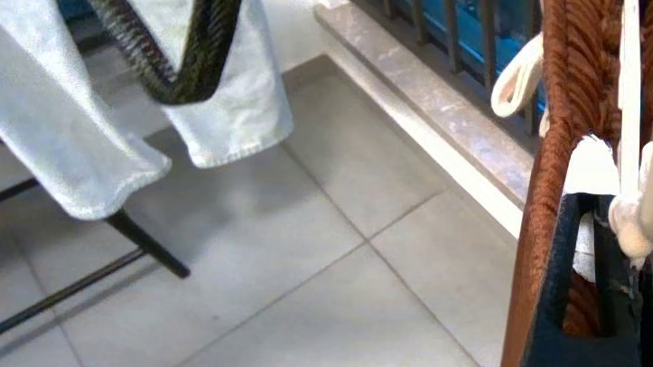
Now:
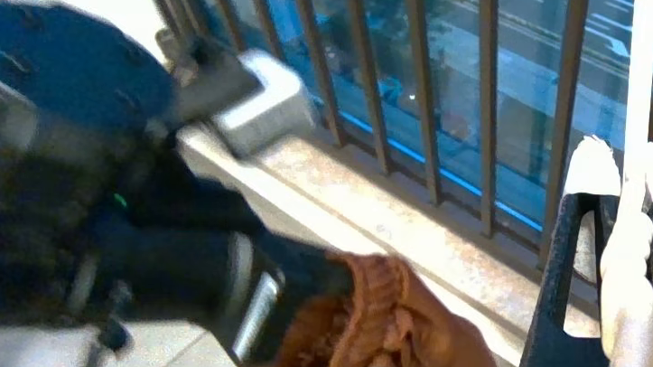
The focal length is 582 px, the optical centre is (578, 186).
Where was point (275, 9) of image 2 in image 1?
out of view
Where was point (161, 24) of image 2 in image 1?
out of view
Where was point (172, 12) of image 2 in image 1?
out of view
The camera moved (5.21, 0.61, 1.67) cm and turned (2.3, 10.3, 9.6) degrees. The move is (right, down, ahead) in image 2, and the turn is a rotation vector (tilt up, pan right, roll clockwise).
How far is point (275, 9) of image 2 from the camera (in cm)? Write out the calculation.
Same point in image 1: out of view, so can't triangulate
Depth ≈ 108.5 cm
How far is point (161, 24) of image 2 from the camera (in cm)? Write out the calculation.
Same point in image 1: out of view, so can't triangulate
Depth ≈ 141.2 cm
